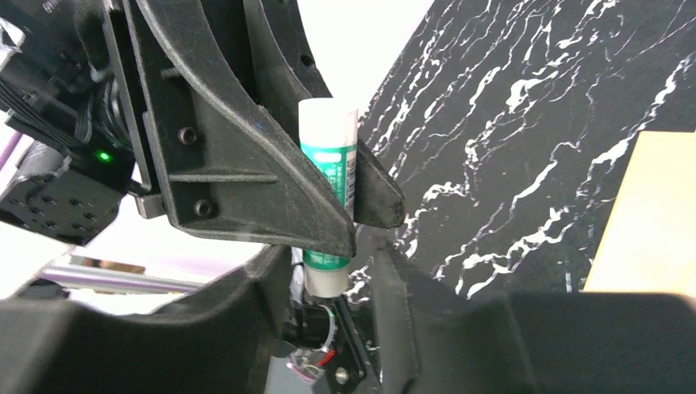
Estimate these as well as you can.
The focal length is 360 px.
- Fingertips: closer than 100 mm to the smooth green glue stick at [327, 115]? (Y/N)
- Y
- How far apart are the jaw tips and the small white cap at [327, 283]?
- 23 mm
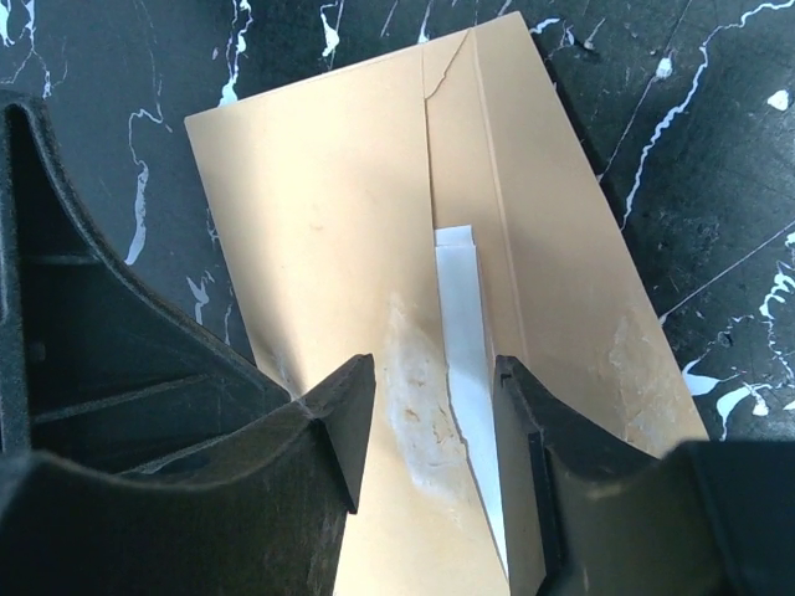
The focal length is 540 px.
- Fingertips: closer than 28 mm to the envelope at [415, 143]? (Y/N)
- N
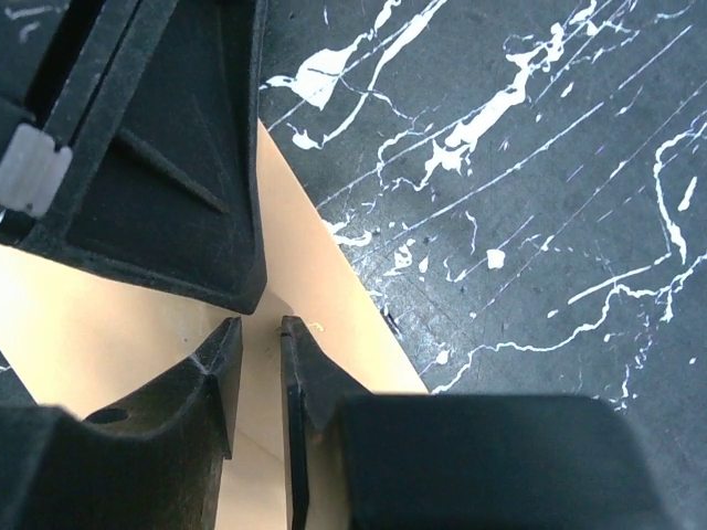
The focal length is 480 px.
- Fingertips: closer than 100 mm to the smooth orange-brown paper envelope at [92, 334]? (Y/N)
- Y
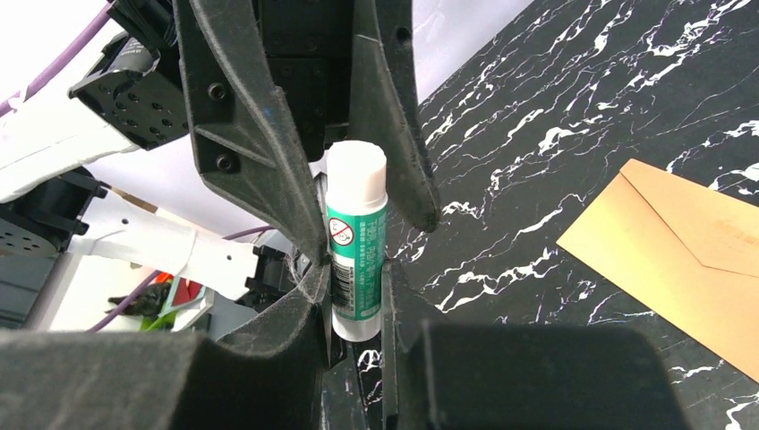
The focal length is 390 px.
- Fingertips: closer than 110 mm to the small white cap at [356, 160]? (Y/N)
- Y
